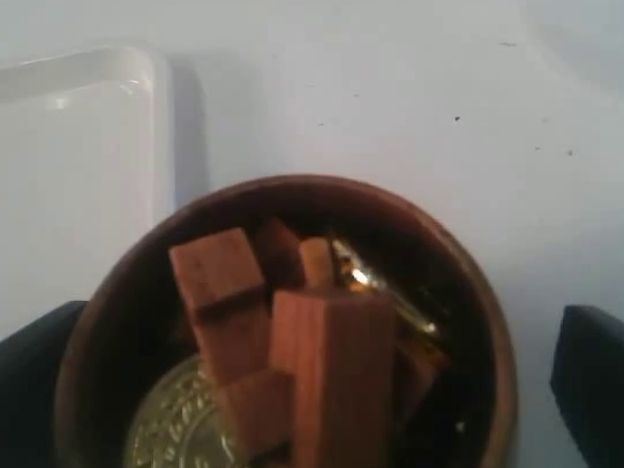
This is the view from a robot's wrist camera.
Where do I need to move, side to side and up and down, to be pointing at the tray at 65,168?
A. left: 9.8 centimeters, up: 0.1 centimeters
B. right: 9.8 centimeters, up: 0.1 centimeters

A

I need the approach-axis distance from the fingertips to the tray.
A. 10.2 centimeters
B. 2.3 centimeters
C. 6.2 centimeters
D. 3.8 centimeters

A

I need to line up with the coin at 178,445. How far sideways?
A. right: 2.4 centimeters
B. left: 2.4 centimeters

B

